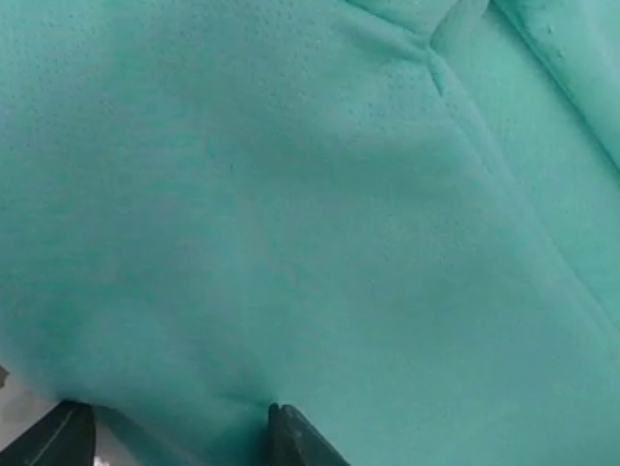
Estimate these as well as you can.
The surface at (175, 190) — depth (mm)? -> 139
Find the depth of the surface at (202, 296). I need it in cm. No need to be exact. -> 14
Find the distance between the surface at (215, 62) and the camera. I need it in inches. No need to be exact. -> 5
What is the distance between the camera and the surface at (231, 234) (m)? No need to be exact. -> 0.14
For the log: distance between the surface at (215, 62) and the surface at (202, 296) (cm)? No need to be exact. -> 4
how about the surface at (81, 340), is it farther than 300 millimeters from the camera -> No
